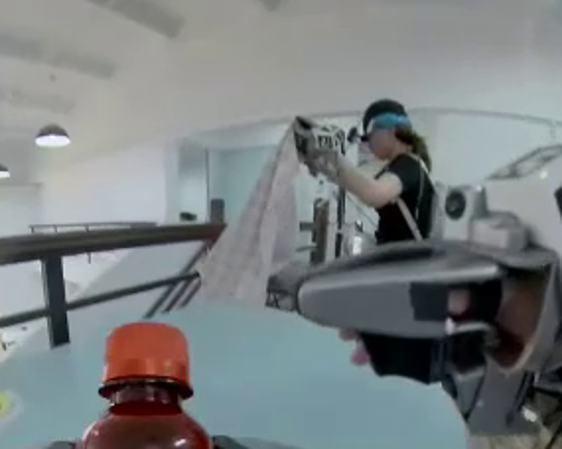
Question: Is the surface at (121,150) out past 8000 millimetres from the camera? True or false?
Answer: false

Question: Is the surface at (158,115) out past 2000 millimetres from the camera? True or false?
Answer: true

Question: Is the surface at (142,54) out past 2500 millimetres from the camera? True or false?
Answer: true

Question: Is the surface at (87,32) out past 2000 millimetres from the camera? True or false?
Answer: true

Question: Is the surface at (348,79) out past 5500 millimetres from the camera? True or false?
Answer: false

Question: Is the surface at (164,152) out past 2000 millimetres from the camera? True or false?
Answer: true

